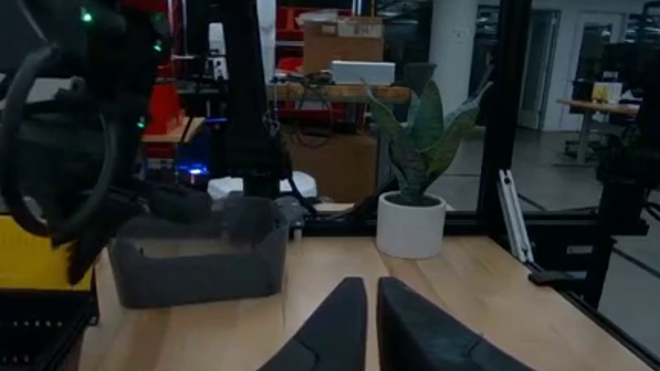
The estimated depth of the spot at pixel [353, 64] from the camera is 2.3 m.
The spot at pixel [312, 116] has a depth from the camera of 2.5 m.
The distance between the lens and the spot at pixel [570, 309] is 0.5 m.
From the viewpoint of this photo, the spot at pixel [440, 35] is 4.5 m away.
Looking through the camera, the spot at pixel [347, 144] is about 2.4 m away.
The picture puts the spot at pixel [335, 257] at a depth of 0.7 m.
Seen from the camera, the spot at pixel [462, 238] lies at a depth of 0.8 m.
